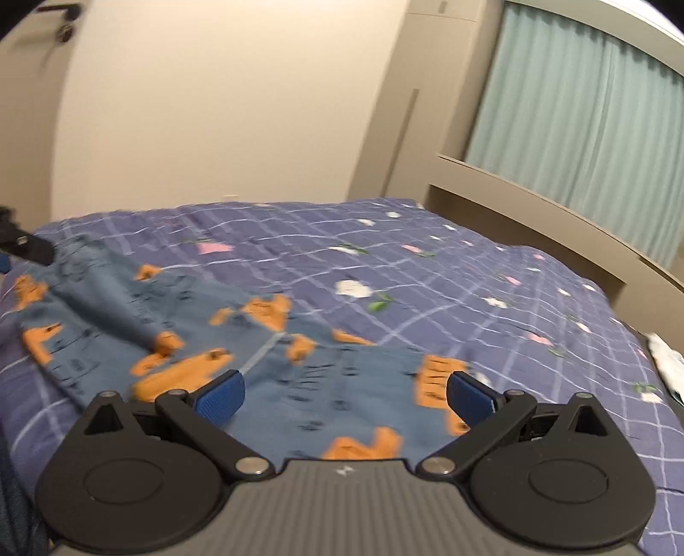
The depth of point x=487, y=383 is 27.8 cm.
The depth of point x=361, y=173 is 206.7 cm.
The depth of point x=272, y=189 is 163.1 cm.
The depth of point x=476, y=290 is 56.8 cm.
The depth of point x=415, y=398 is 20.5 cm.
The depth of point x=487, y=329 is 41.1 cm.
